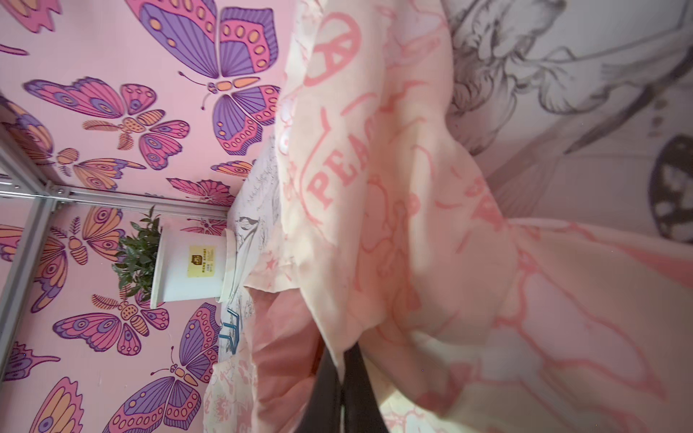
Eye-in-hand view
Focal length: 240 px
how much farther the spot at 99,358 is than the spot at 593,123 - 18.3 in
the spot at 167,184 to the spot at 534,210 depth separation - 21.2 in
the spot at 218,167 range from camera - 22.6 in
